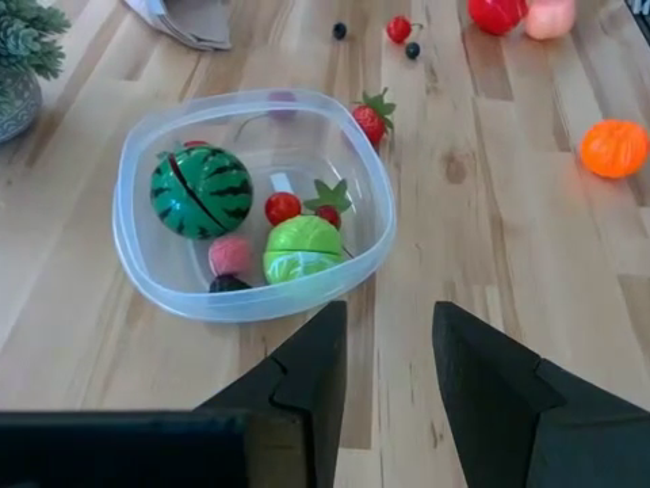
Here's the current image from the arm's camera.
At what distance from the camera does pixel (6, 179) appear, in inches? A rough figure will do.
roughly 13 inches
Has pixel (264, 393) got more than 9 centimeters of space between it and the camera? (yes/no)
no
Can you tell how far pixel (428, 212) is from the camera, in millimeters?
roughly 336 millimeters
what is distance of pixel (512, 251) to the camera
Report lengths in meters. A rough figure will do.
roughly 0.32 meters
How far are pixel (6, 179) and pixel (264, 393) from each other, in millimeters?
roughly 367 millimeters
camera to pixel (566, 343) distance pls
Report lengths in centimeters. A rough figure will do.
roughly 28 centimeters
